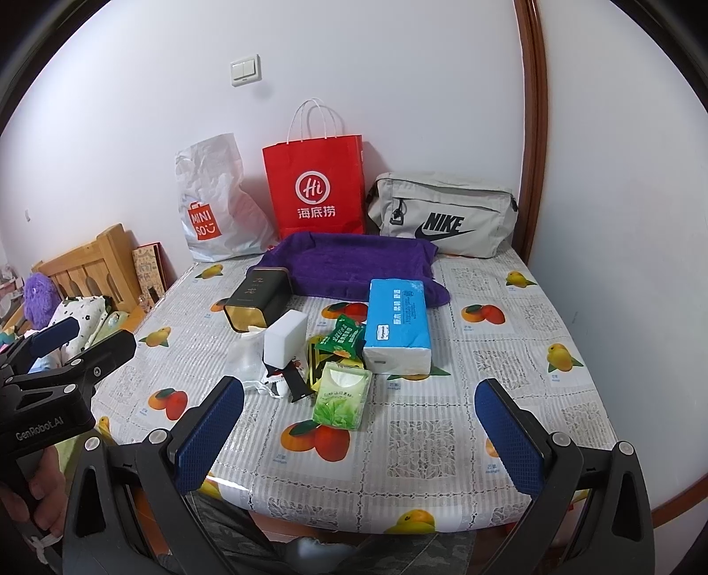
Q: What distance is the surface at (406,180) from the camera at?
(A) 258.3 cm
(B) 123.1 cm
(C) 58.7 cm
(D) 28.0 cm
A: C
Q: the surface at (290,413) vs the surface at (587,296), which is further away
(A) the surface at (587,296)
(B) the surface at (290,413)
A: A
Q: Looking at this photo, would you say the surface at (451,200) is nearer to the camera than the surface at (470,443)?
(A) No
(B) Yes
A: A
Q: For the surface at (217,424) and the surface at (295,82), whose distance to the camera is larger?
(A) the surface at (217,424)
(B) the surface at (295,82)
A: B
